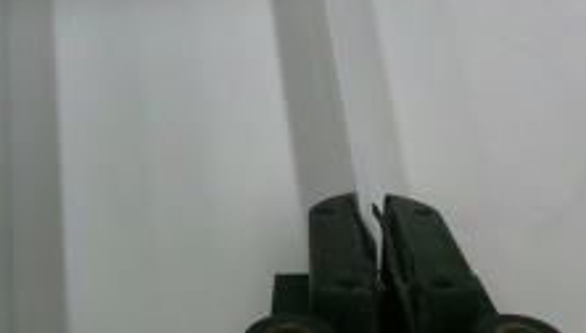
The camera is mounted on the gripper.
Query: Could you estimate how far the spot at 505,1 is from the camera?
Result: 7.7 in
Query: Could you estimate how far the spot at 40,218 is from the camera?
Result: 7.4 in
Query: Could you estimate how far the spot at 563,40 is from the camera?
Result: 7.4 in
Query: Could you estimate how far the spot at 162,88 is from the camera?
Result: 7.9 in
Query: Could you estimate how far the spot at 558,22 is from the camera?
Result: 7.5 in
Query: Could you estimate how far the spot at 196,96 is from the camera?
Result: 7.8 in
